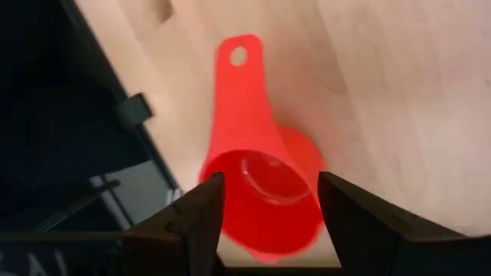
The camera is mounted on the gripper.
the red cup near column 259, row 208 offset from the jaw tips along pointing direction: 73 mm
